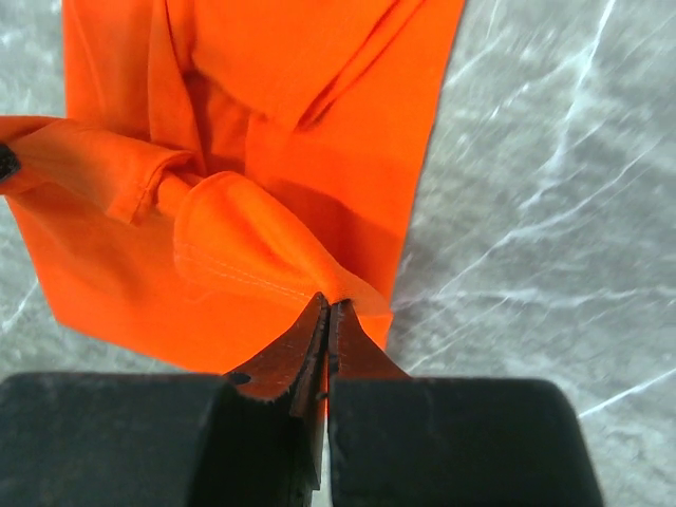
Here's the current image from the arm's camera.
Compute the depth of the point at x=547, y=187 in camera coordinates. 198 millimeters.
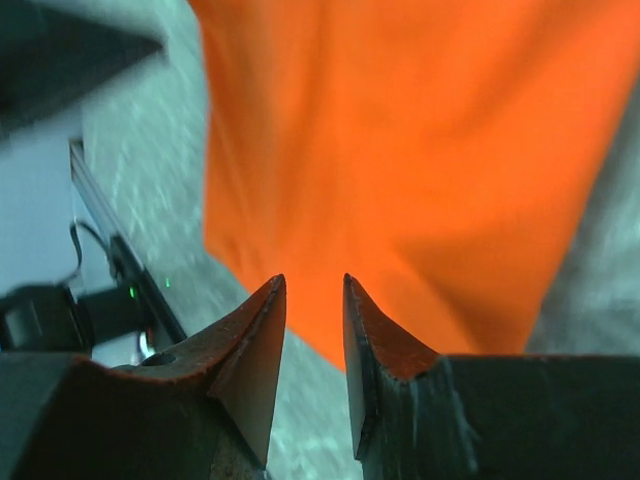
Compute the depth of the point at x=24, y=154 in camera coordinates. 584 millimeters.
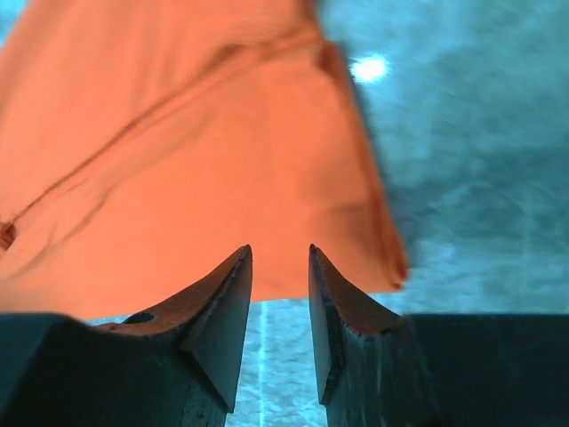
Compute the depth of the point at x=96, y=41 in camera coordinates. 205 millimeters.
